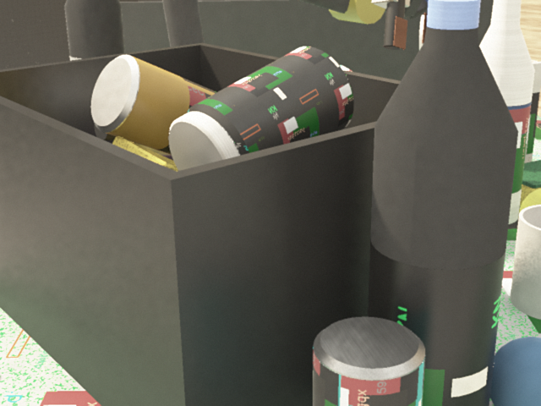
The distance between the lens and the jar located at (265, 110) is 0.555 m.
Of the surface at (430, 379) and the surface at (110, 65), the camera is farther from the surface at (110, 65).
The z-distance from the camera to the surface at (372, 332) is 0.452 m.
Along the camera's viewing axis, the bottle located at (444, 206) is 0.443 m out.
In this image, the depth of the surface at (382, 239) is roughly 0.476 m.
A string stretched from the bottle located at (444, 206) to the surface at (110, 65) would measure 0.315 m.
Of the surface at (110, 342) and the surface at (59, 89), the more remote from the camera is the surface at (59, 89).
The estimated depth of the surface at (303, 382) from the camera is 0.544 m.
